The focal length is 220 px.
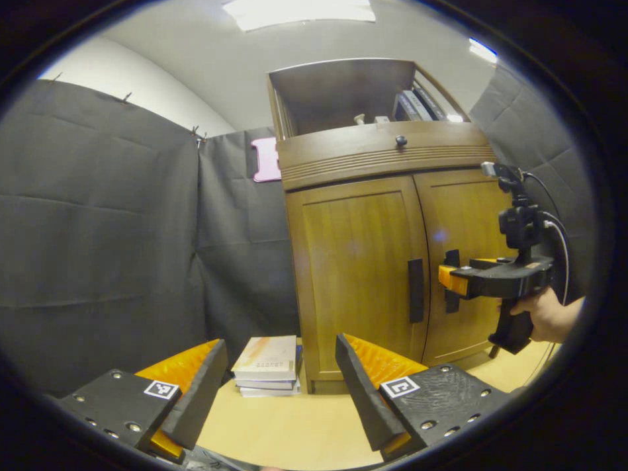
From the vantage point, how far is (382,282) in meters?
0.441

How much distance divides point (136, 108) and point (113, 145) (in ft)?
1.375

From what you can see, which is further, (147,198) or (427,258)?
(147,198)

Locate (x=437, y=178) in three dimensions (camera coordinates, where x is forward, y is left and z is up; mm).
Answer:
(425, -298, 150)

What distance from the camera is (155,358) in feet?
1.941

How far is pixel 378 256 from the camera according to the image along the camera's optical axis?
0.445m

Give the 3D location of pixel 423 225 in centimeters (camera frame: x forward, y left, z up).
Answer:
(42.5, -24.5, 2.4)

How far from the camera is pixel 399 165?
17.65 inches

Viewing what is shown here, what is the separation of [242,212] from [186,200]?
34.9 centimetres

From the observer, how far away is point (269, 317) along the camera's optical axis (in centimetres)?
106.6

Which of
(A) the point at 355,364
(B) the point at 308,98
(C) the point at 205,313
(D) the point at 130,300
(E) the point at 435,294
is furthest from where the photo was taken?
(C) the point at 205,313

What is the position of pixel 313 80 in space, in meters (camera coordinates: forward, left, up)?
(0.663, -0.037, 0.736)

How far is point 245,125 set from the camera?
2145 millimetres

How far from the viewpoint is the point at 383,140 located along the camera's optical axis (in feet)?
1.495

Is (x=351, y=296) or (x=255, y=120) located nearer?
(x=351, y=296)

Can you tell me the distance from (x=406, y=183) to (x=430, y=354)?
0.484 m

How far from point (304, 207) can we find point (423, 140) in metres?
0.370

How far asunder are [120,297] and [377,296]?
3.078 feet

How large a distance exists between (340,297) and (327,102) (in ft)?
3.034

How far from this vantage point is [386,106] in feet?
2.642

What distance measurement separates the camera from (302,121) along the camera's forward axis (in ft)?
3.007

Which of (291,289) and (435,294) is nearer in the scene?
(435,294)

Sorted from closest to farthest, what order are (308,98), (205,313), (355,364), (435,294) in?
(355,364) < (435,294) < (308,98) < (205,313)
